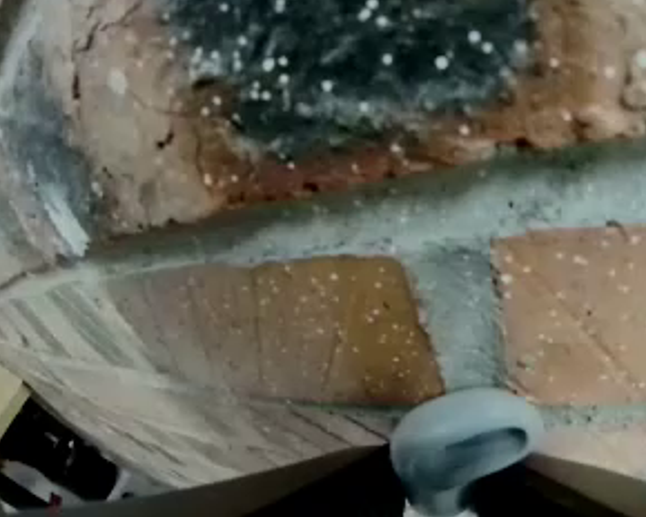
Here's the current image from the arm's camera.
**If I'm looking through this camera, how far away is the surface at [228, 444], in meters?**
0.186 meters

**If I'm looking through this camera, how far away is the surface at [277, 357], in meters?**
0.091 meters

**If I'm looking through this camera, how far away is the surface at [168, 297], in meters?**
0.095 meters

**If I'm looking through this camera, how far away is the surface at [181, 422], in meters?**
0.193 meters

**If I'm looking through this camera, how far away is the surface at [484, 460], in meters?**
0.071 meters

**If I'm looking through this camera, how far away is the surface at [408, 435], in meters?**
0.082 meters

